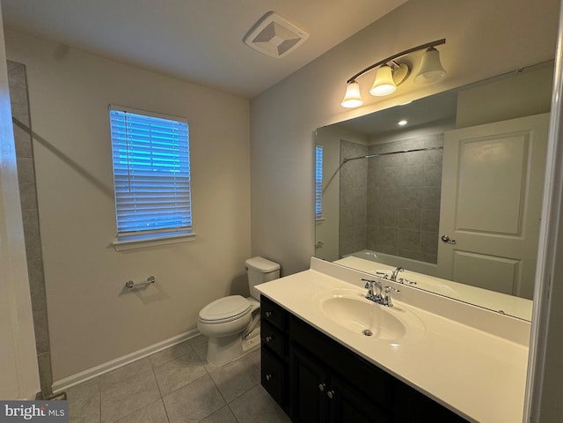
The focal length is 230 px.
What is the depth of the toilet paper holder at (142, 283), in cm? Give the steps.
Edges: (124, 286), (155, 279)
Physical span ≈ 26.5 cm
Apparent span = √((155 - 124)² + (286 - 279)²) = 32 px
Distance from the camera = focal length × physical span / apparent span = 230 × 26.5 / 32 = 190.5 cm
